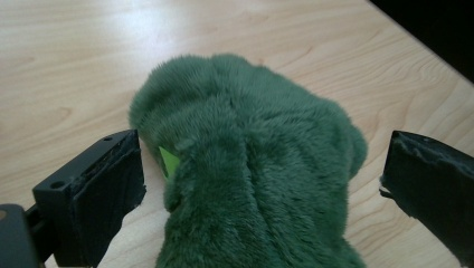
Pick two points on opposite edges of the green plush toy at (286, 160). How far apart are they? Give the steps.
Real span ≈ 11.6 cm
Endpoints: (157, 160), (365, 160)
Apparent span = 365 − 157 = 208 px
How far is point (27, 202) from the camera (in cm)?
14.0
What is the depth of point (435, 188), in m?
0.069
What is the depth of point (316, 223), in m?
0.094
